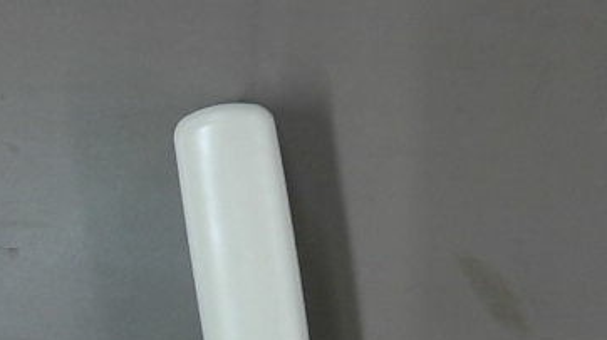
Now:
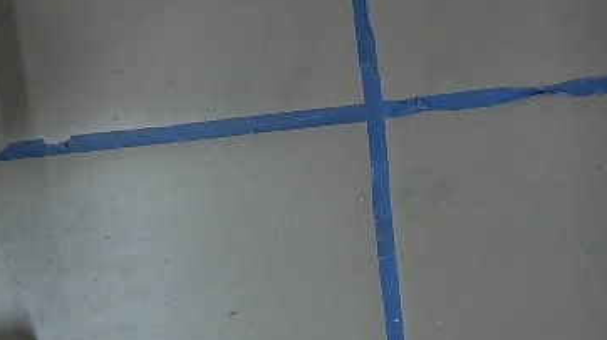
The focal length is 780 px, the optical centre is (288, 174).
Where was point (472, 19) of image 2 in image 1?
out of view
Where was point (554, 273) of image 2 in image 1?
out of view
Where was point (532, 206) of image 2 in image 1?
out of view
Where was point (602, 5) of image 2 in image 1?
out of view
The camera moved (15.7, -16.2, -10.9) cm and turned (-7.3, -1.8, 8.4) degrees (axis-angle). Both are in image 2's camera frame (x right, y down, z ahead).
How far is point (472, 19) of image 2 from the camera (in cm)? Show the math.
Match in image 1: out of view, so can't triangulate
Depth ≈ 42.5 cm
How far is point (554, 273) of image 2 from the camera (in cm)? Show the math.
Match in image 1: out of view, so can't triangulate
Depth ≈ 44.4 cm
